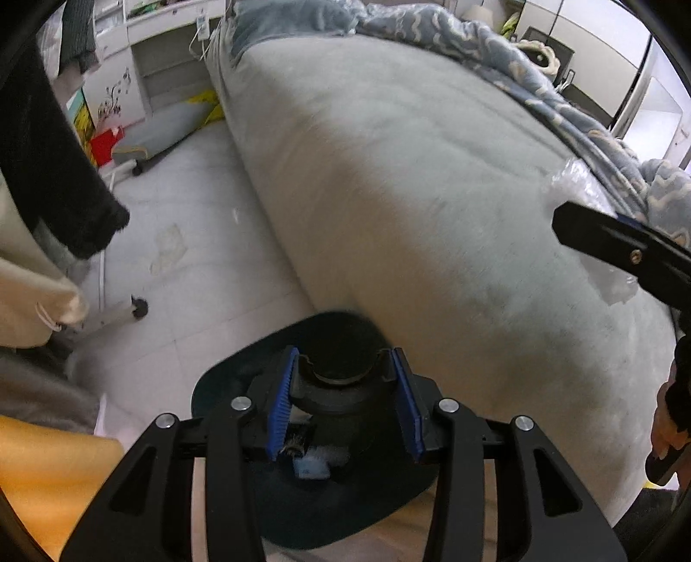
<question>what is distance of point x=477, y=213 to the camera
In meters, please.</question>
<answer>about 0.181 meters</answer>
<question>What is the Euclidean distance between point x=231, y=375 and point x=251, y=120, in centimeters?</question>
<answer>about 53.8 centimeters</answer>
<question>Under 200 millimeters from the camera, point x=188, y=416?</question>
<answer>nope</answer>
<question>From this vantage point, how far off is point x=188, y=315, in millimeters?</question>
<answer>about 542 millimeters</answer>
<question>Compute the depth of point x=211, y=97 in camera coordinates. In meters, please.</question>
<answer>about 0.965 meters</answer>
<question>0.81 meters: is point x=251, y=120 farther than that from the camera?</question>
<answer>nope</answer>
